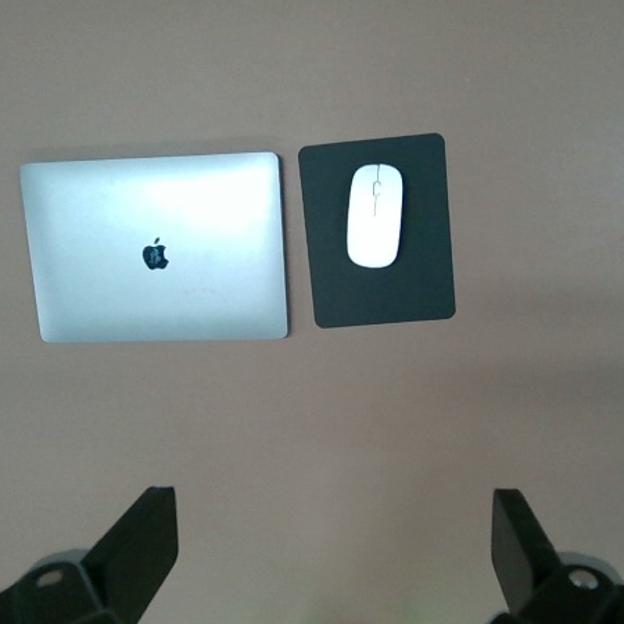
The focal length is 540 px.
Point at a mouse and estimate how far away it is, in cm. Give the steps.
Location: (377, 214)
Endpoints: (370, 268), (379, 164)
Apparent span = √((379 - 370)² + (268 - 164)²) = 104 px
True span ≈ 11.4 cm
Depth = focal length × true span / apparent span = 540 × 11.4 / 104 = 59.2 cm
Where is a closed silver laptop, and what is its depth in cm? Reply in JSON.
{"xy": [156, 248], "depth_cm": 62.5}
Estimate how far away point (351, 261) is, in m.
0.621
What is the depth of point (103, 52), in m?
0.599
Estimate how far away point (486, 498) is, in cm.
65.8
